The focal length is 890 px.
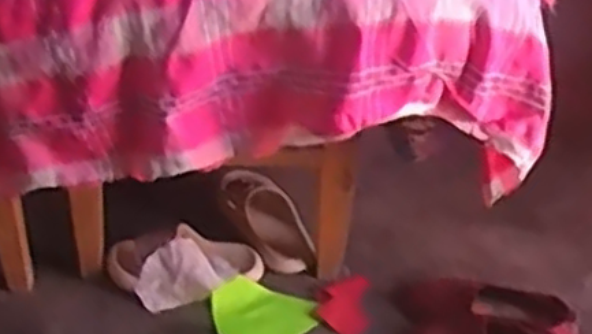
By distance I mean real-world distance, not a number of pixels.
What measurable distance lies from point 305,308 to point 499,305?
0.268 metres

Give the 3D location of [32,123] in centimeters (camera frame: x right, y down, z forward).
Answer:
(-29.2, -4.8, 96.2)

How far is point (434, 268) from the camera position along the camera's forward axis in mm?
1459

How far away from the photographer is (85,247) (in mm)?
1234

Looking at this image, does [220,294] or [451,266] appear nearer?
[220,294]

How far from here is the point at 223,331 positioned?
4.043ft

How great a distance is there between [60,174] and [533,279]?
2.478 ft

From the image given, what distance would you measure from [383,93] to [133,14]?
276 millimetres

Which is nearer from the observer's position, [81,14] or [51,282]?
[81,14]

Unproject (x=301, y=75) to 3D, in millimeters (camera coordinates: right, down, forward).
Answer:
(5, -96, 955)

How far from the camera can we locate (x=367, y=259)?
1.447 meters

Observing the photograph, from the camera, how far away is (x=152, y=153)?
0.990m

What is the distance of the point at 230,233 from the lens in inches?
54.99

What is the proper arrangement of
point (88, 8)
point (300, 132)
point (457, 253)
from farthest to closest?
point (457, 253) → point (300, 132) → point (88, 8)

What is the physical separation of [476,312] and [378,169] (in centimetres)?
26.8

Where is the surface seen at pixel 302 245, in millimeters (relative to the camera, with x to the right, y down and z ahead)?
(9, 120, 1364)

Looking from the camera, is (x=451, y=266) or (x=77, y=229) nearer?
(x=77, y=229)

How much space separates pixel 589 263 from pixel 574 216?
83mm

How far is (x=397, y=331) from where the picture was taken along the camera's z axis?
126.7cm

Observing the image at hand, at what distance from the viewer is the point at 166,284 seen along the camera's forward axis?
4.212ft

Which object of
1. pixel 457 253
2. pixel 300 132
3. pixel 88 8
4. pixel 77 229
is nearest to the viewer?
pixel 88 8

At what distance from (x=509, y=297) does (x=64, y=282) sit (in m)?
0.631

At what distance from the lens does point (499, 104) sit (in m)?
1.032
